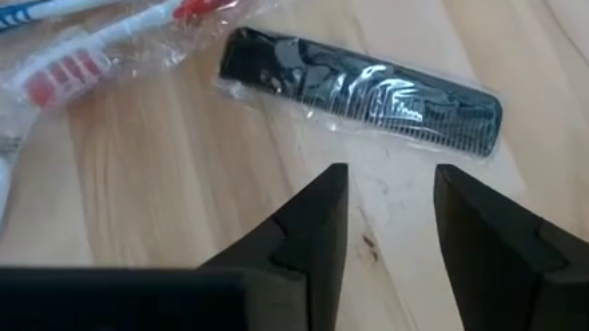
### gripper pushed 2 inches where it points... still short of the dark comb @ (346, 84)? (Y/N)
Y.

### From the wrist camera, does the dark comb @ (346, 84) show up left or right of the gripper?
I'd say left.

